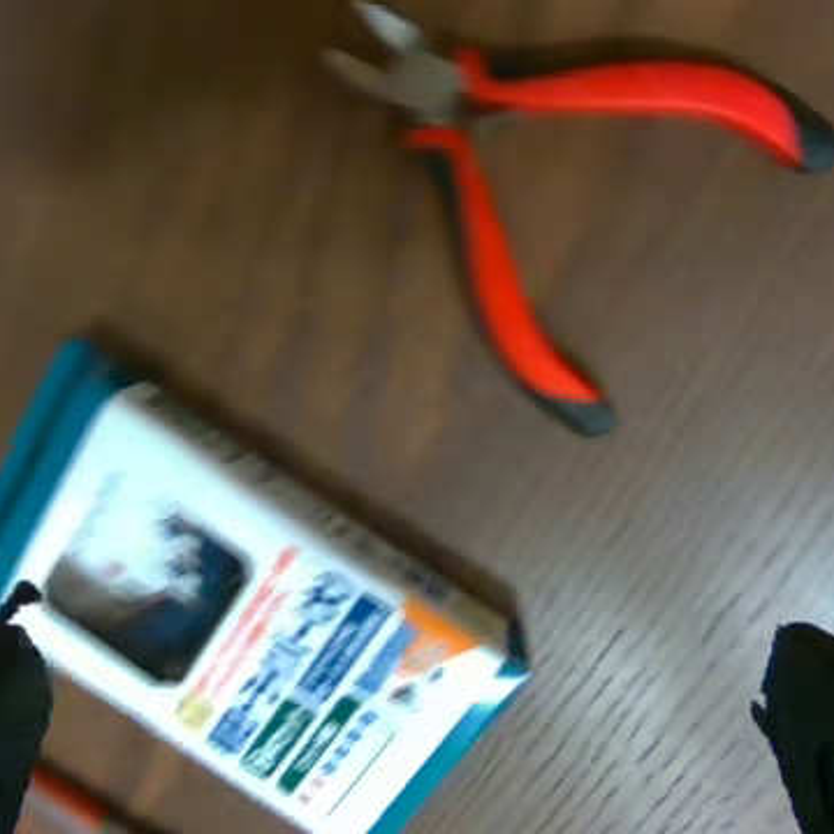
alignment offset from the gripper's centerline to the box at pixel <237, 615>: 4 centimetres left; 5 centimetres down
